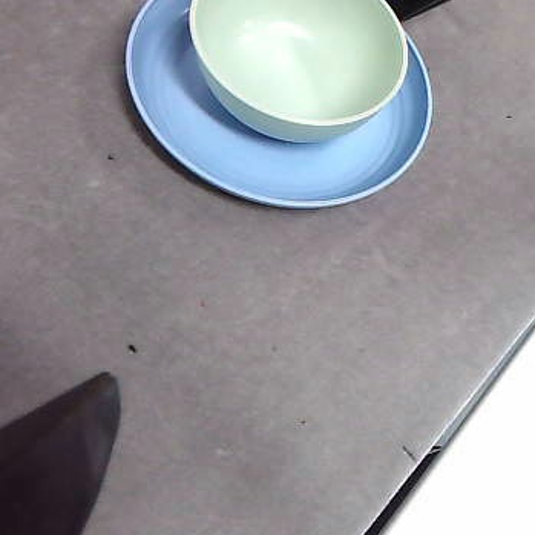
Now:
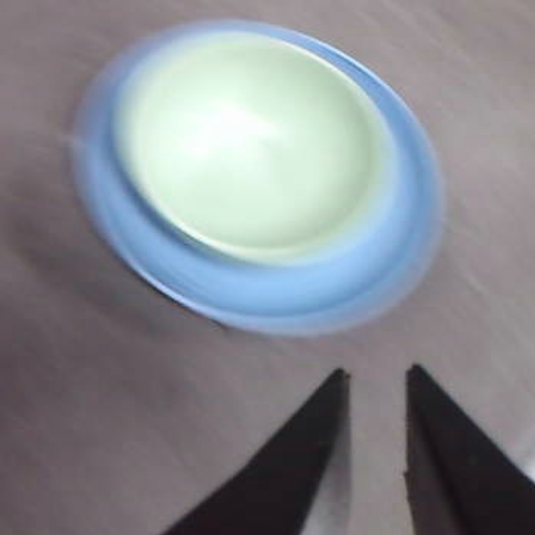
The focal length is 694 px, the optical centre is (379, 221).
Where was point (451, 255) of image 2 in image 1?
[365, 245]
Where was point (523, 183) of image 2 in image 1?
[430, 165]
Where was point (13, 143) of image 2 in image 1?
out of view
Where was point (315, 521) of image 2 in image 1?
on the gripper
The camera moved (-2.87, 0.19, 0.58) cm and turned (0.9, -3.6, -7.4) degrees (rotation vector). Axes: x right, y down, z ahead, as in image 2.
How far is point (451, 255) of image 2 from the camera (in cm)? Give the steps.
In image 1: (365, 245)
Lens distortion: small
Corrected for the turn = (365, 245) rotated by (-0.9, 3.6, 7.4) degrees = (405, 257)
Disparity in x = 405 − 451 = -46 px
Pixels from centre = 405 − 379 = 26 px
Depth = (focal length × move right − pixels from centre × move ahead) / disparity = (694 × (-2.87) − 26 × 0.58) / (-46) = (-1991.78 − 15.08) / (-46) = -2006.86 / (-46) = 43.6 cm
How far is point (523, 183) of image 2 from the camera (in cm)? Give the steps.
In image 1: (430, 165)
Lens distortion: small
Corrected for the turn = (430, 165) rotated by (-0.9, 3.6, 7.4) degrees = (480, 185)
Disparity in x = 480 − 523 = -43 px
Pixels from centre = 480 − 379 = 101 px
Depth = (focal length × move right − pixels from centre × move ahead) / disparity = (694 × (-2.87) − 101 × 0.58) / (-43) = (-1991.78 − 58.58) / (-43) = -2050.36 / (-43) = 47.7 cm
